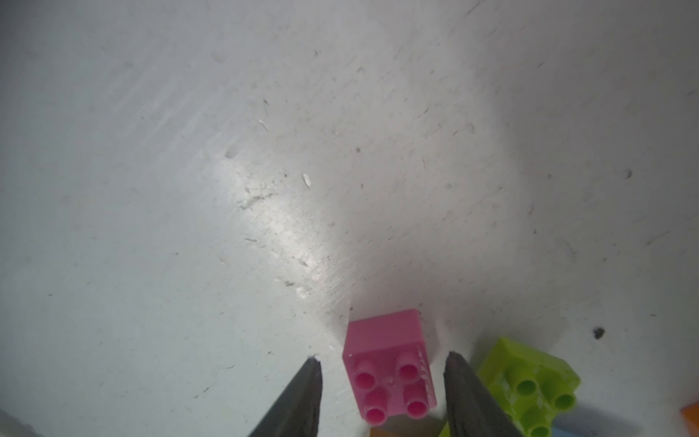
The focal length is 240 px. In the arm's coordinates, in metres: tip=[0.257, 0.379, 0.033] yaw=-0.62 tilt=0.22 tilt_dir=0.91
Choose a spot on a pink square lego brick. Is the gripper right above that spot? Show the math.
Pink square lego brick: pixel (389, 371)
Spot straight below the gripper: (369, 365)
Error right in the picture: about 0.008 m
Error up in the picture: about -0.002 m
Picture right, in the arm's axes = (cos(yaw), sin(yaw)) = (cos(-0.62), sin(-0.62)) = (0.814, -0.581)
Picture up, in the arm's axes = (-sin(yaw), cos(yaw)) = (0.581, 0.814)
Move = error right * picture right + error up * picture up = 0.008 * (0.814, -0.581) + (-0.002) * (0.581, 0.814) = (0.005, -0.006) m
Target = tip + move = (0.257, 0.379) + (0.005, -0.006) = (0.262, 0.373) m
Length of the move = sqrt(0.005^2 + (-0.006)^2) = 0.008 m
Lined up (within 0.02 m)? 0.008 < 0.02, so yes
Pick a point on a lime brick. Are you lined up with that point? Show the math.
Lime brick: pixel (530, 381)
Spot straight below the gripper: (369, 365)
Error right in the picture: about 0.062 m
Error up in the picture: about -0.006 m
Picture right, in the arm's axes = (cos(yaw), sin(yaw)) = (cos(-0.62), sin(-0.62)) = (0.814, -0.581)
Picture up, in the arm's axes = (-sin(yaw), cos(yaw)) = (0.581, 0.814)
Move = error right * picture right + error up * picture up = 0.062 * (0.814, -0.581) + (-0.006) * (0.581, 0.814) = (0.047, -0.041) m
Target = tip + move = (0.257, 0.379) + (0.047, -0.041) = (0.304, 0.338) m
Length of the move = sqrt(0.047^2 + (-0.041)^2) = 0.062 m
Lined up (within 0.02 m)? 0.062 >= 0.02, so no
